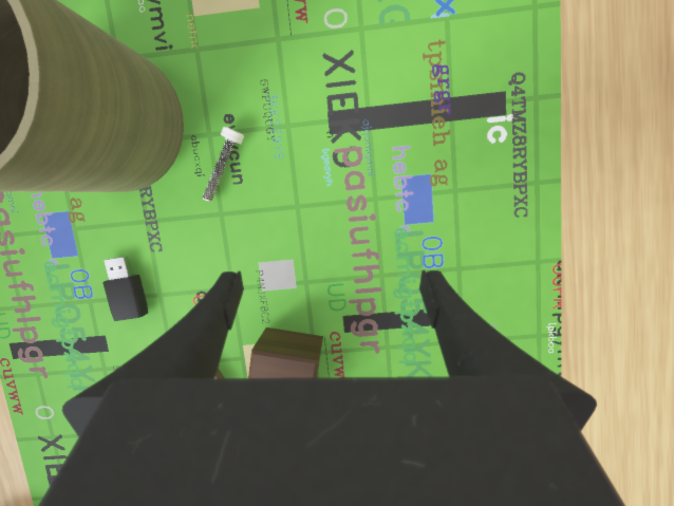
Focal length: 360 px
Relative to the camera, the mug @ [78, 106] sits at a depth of 12.5 centimetres.
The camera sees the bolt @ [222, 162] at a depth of 19.5 centimetres.
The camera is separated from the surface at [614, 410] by 21.9 centimetres.
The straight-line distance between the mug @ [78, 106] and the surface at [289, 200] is 10.4 centimetres.
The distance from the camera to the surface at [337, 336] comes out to 21.8 centimetres.
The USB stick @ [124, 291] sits 20.8 centimetres from the camera.
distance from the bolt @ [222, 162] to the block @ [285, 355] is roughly 10.8 centimetres
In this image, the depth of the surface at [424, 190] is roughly 20.2 centimetres.
